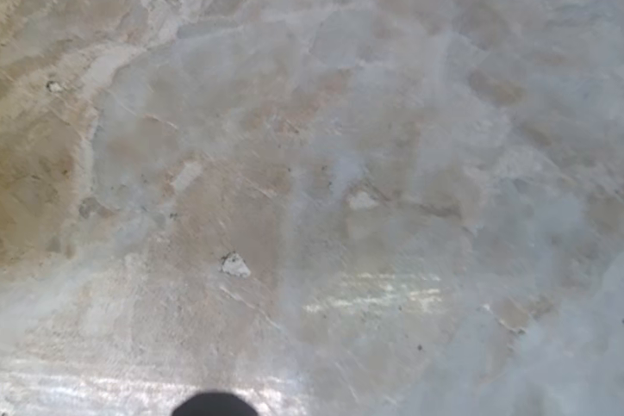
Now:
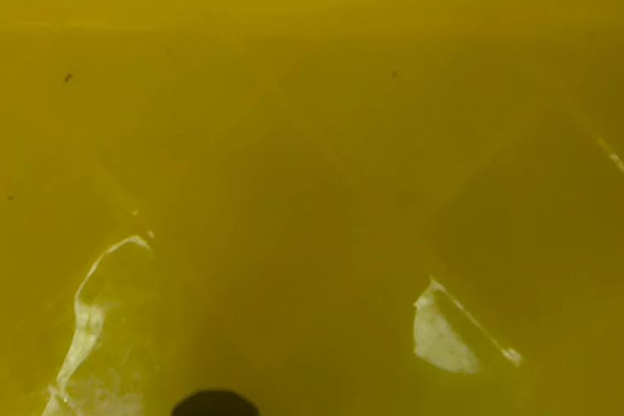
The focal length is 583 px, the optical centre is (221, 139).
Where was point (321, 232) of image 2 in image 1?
out of view
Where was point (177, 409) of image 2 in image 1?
on the gripper
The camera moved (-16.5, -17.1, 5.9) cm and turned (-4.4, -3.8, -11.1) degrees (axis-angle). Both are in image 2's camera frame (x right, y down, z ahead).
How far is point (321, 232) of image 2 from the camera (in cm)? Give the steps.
Same point in image 1: out of view, so can't triangulate
Estimated depth ≈ 11.1 cm
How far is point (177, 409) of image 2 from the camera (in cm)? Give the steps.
Same point in image 1: it moves with the camera, so can't triangulate
Estimated depth ≈ 9.2 cm
